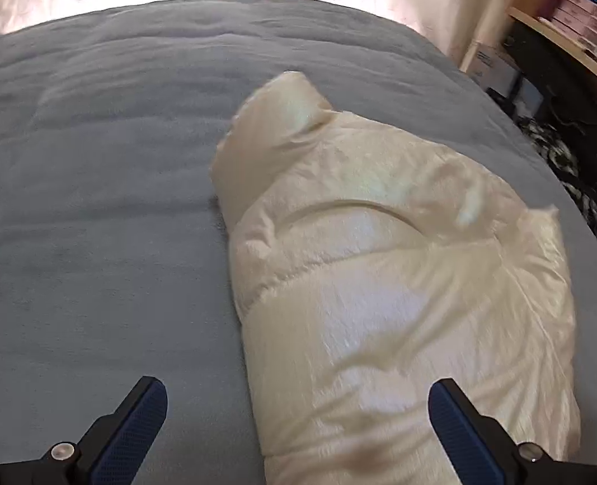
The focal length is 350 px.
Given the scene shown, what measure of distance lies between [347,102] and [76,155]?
0.449 m

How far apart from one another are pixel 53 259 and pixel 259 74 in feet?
1.528

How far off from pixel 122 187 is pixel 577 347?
0.646m

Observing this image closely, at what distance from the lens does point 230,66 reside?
0.589m

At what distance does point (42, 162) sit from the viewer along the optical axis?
0.399 meters

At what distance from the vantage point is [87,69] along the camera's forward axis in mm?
547

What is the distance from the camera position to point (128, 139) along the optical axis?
442 mm

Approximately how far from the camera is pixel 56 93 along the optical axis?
1.627 ft

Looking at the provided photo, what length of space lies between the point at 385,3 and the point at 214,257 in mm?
1380

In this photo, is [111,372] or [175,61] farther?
[175,61]

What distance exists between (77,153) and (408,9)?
4.579ft

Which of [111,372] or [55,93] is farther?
[55,93]

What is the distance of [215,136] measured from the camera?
0.471m

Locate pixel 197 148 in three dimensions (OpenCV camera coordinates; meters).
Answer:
(-0.138, -0.132, 0.452)

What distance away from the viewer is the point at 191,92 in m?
0.524

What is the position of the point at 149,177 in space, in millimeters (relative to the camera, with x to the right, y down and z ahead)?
(-189, -87, 408)

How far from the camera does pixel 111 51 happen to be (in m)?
0.595

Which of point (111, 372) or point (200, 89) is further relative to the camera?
point (200, 89)

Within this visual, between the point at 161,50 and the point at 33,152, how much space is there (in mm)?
347

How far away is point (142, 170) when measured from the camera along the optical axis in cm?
41.4

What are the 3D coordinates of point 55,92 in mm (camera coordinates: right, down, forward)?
(-460, -306, 497)
